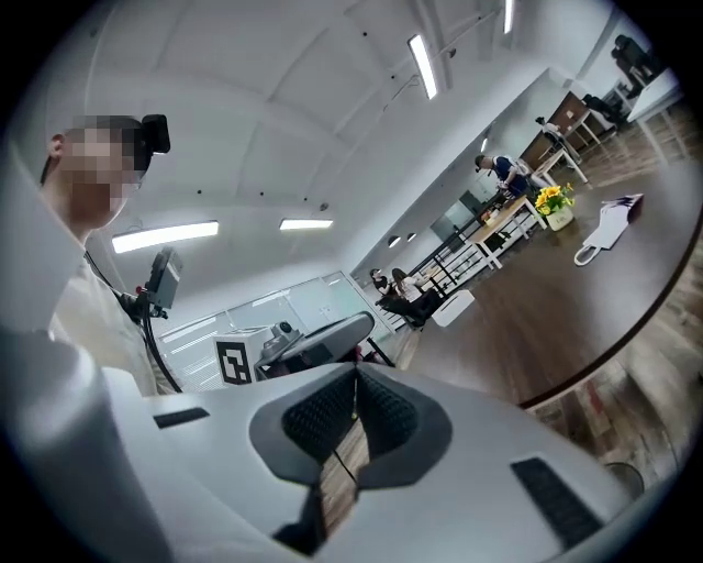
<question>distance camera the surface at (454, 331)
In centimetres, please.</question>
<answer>67 cm.</answer>
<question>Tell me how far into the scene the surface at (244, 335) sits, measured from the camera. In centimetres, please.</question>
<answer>16 cm.</answer>
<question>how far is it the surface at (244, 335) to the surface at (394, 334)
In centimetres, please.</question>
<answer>459 cm.</answer>
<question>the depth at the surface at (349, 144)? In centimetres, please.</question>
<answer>292 cm.</answer>
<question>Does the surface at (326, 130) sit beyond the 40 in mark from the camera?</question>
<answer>Yep.</answer>
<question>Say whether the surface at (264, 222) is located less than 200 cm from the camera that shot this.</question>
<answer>Nope.</answer>
